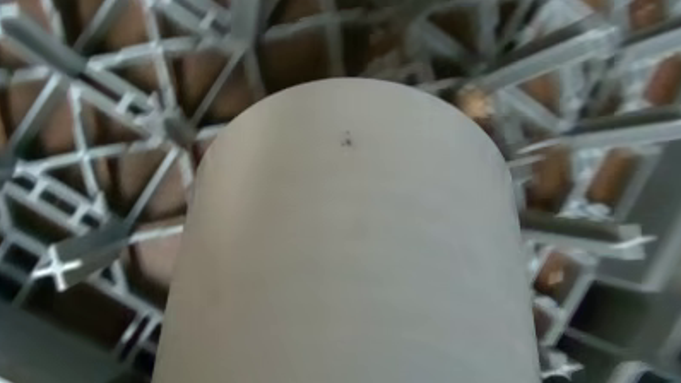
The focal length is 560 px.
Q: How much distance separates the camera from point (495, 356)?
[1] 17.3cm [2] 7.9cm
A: 2
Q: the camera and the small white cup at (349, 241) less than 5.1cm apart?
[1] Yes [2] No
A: 2
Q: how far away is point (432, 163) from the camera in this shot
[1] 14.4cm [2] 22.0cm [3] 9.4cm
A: 3
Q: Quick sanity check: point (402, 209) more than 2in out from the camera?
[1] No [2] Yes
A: 2
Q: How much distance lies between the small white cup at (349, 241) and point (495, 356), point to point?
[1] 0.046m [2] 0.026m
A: 2
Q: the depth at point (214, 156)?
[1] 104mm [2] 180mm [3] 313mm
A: 1
